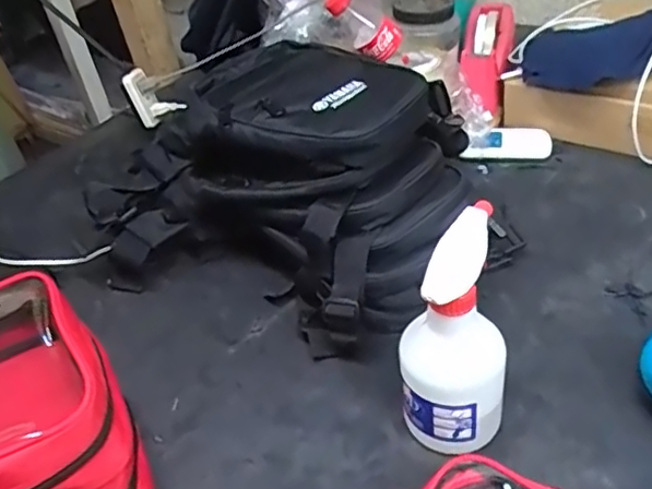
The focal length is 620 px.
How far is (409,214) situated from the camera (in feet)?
1.887

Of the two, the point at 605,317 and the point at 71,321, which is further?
the point at 605,317

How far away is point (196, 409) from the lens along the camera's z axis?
557 millimetres

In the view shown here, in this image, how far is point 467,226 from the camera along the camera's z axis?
1.376ft

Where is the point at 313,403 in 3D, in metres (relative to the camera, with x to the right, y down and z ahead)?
(-0.011, 0.141, 0.552)

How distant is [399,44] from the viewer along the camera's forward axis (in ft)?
2.644

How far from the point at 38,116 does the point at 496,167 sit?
50.26 inches

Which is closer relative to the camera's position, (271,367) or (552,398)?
(552,398)

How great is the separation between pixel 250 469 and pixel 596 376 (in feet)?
0.992

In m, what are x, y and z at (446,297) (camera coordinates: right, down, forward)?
(0.079, 0.035, 0.408)

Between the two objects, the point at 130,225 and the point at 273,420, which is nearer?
the point at 273,420

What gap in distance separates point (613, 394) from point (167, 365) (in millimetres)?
408

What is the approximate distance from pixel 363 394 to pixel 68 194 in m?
0.506

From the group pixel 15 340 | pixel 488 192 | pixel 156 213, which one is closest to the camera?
pixel 15 340

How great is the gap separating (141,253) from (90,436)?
0.992 ft

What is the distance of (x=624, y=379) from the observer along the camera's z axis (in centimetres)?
52.4

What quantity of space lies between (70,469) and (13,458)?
36 mm

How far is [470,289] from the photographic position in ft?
1.380

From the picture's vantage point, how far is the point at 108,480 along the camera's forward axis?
0.428m

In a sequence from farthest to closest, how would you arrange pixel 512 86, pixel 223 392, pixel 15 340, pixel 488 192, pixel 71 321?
pixel 512 86 → pixel 488 192 → pixel 223 392 → pixel 15 340 → pixel 71 321

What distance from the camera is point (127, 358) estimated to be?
0.632 meters

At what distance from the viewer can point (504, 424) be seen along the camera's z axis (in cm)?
50.6

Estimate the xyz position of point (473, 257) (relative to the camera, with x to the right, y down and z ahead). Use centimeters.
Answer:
(9.9, 0.8, 41.9)
